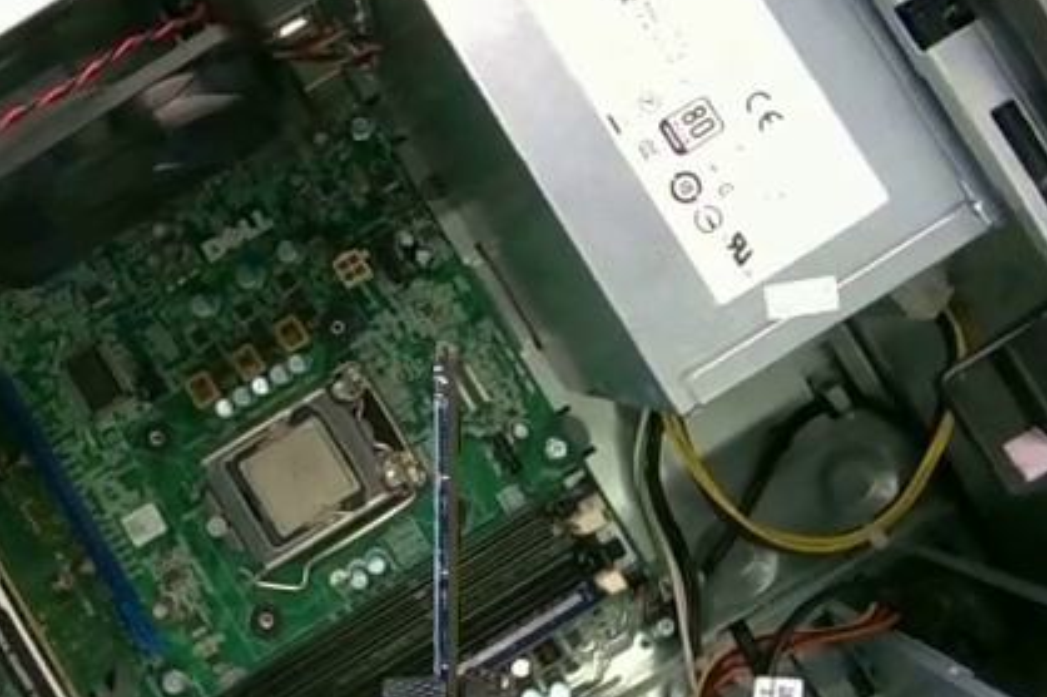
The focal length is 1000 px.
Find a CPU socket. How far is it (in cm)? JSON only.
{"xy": [324, 470], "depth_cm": 34.3}
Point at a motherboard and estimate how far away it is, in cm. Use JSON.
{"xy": [123, 495], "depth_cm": 35.0}
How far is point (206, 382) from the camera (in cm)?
34.4
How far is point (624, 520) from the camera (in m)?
0.350
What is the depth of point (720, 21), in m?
0.209
